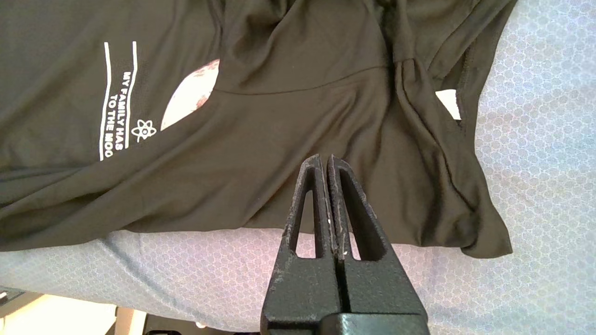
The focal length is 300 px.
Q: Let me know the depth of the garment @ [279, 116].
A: about 24.2 cm
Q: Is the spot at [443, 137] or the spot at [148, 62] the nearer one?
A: the spot at [443, 137]
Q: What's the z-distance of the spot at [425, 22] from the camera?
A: about 23.1 cm
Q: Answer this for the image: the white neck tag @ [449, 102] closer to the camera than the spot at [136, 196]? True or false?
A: true
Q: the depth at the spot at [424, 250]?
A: about 24.8 cm
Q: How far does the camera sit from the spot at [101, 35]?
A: about 26.8 cm
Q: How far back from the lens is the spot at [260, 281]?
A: about 27.3 cm
